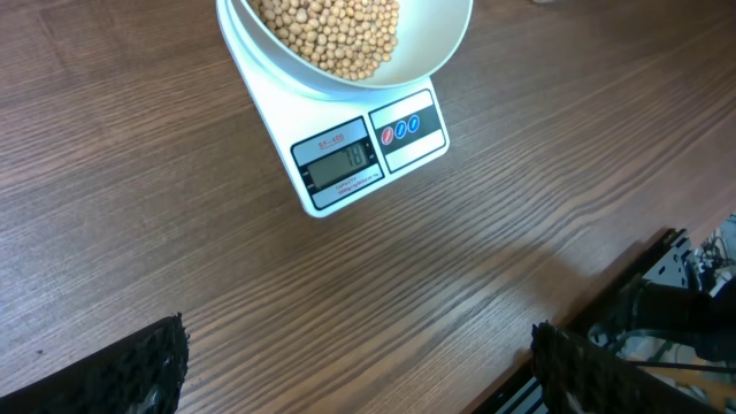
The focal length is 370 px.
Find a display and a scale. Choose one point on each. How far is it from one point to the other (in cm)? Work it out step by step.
Display: pixel (346, 161), depth ≈ 30.1 cm
Scale: pixel (357, 138), depth ≈ 30.3 cm
Gap across the image ≈ 2.1 cm
Depth gap = 30.3 − 30.1 = 0.2 cm
Total distance = √(gap across the image² + depth gap²) = √(2.1² + 0.2²) = 2.1 cm
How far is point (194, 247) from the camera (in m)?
0.270
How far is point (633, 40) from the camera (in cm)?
49.5
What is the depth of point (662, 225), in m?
0.513
